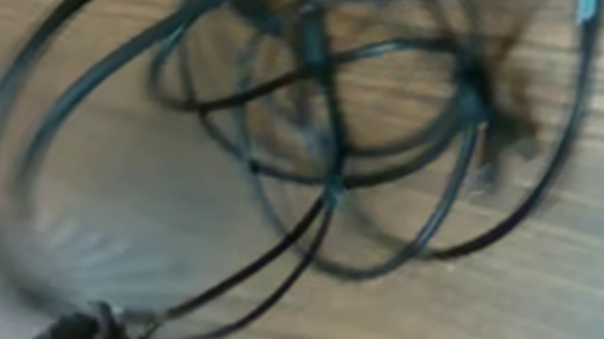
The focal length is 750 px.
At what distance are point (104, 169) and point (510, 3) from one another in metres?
0.318

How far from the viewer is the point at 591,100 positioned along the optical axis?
0.279 m

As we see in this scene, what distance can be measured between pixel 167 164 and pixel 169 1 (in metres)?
0.100

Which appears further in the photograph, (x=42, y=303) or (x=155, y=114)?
(x=42, y=303)

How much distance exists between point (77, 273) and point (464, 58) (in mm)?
365

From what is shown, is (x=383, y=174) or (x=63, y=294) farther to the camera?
(x=63, y=294)

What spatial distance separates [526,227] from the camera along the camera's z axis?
0.311 m

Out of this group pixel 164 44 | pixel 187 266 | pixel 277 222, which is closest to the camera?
pixel 277 222

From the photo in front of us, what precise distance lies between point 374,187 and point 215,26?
130mm

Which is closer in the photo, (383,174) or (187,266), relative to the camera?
(383,174)

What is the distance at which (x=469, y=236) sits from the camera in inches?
13.08

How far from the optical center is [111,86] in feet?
1.610

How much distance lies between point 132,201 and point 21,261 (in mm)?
170

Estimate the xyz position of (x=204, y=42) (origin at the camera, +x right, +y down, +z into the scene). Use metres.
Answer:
(-0.054, -0.072, 0.422)

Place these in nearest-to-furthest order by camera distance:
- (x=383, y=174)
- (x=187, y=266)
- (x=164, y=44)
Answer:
(x=383, y=174) → (x=164, y=44) → (x=187, y=266)

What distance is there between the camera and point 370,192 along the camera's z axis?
365 millimetres

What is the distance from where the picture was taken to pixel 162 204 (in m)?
0.480

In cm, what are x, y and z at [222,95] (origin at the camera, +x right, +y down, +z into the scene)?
(-4.3, -4.2, 42.1)

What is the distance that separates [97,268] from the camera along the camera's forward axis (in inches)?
21.59

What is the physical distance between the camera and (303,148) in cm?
38.9

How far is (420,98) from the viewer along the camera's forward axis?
332mm

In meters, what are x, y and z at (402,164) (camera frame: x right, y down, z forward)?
(0.047, -0.003, 0.348)

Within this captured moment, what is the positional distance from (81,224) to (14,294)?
0.132 meters
